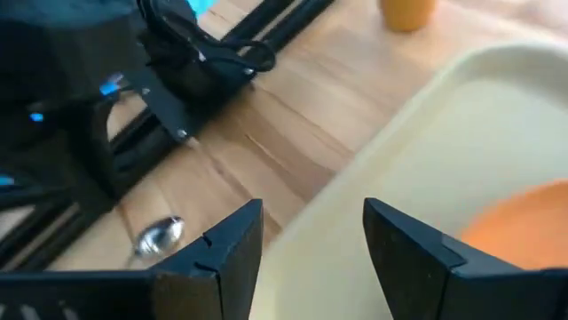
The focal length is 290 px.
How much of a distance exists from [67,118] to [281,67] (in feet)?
0.787

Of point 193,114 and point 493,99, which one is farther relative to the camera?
point 193,114

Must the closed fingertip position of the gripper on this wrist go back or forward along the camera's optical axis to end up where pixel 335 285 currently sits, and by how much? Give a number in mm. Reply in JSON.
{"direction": "forward", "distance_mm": 122}

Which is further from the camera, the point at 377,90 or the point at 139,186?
the point at 139,186

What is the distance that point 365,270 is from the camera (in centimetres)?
22.9

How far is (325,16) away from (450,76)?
186mm

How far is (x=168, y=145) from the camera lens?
1.124 feet

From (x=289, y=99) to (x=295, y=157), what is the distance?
78mm

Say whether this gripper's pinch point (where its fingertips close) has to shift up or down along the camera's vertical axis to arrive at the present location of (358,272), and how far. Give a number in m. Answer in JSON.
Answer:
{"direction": "down", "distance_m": 0.070}

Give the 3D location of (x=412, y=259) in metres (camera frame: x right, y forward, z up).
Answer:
(0.031, 0.072, -0.024)

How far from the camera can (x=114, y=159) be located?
335 mm

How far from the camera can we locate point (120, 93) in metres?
0.425

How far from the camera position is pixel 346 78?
32.1 centimetres

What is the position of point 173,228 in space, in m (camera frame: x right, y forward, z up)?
(-0.121, 0.301, -0.071)

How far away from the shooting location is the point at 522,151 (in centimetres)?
23.3

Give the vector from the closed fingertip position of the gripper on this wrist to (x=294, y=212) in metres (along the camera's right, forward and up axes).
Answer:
(-0.005, 0.161, -0.030)

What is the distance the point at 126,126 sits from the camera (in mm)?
369

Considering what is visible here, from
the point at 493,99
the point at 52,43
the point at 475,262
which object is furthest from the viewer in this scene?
the point at 493,99

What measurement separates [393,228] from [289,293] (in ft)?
0.603

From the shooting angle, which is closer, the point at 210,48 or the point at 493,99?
the point at 493,99

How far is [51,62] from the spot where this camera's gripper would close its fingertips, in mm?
140

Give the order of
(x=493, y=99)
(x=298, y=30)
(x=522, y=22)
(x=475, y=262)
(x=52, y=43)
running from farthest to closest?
(x=298, y=30) → (x=522, y=22) → (x=493, y=99) → (x=52, y=43) → (x=475, y=262)

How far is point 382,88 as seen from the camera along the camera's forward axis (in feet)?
0.987

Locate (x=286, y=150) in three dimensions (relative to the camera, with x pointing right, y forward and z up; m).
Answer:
(-0.003, 0.303, 0.011)

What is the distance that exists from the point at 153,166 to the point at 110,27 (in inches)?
9.02

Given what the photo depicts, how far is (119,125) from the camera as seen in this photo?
1.259 ft

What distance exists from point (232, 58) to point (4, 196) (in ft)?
0.840
